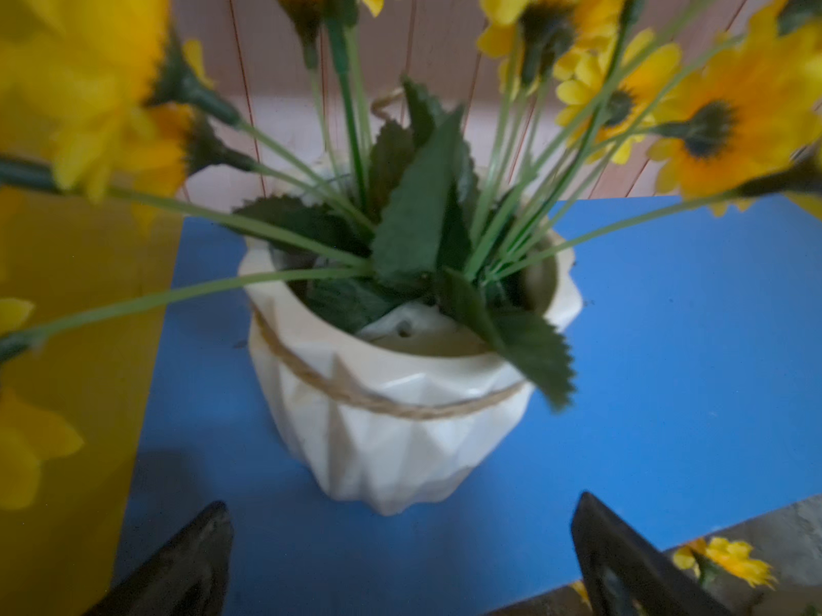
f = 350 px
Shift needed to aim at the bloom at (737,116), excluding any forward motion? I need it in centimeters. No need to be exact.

Right by 8 cm and up by 9 cm.

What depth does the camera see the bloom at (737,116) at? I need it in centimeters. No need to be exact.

9 cm.

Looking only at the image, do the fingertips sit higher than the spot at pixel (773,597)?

Yes.

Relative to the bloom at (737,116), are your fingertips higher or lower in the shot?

Lower.

